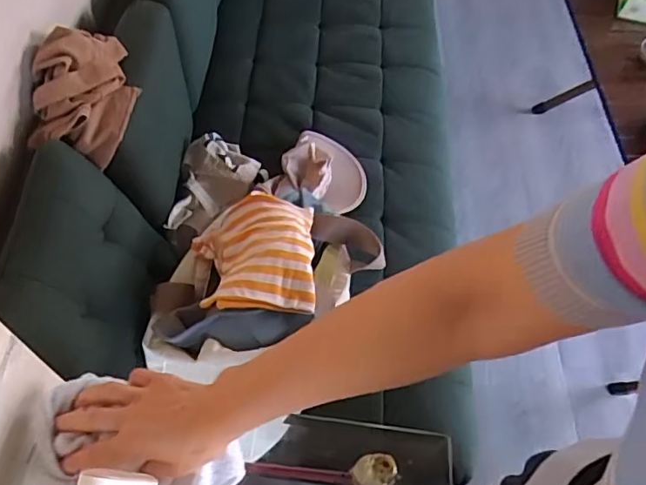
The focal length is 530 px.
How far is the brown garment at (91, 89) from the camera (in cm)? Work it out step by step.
Edge pixels: (100, 33), (100, 170)
Actual size ≈ 22.3 cm
Apparent size = 170 - 33 = 137 px
Depth = focal length * actual size / apparent size = 530 * 22.3 / 137 = 86.3 cm
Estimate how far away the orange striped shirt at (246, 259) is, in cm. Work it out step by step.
Edge pixels: (191, 249), (314, 249)
Actual size ≈ 19.6 cm
Apparent size = 314 - 191 = 123 px
Depth = focal length * actual size / apparent size = 530 * 19.6 / 123 = 84.5 cm
